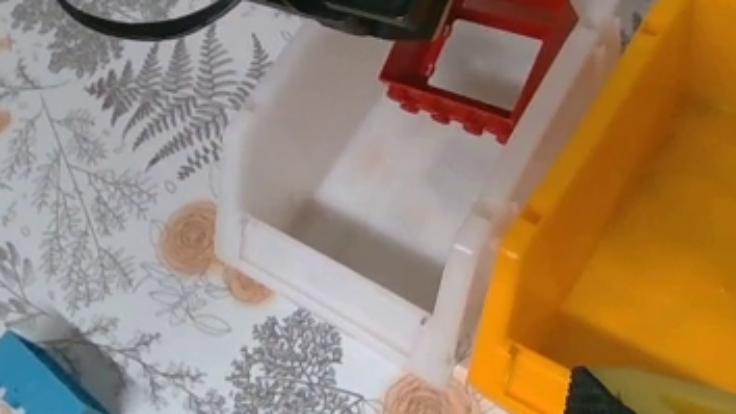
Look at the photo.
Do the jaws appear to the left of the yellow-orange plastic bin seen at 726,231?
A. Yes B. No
A. Yes
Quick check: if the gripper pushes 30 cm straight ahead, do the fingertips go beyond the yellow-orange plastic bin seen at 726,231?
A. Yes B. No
A. Yes
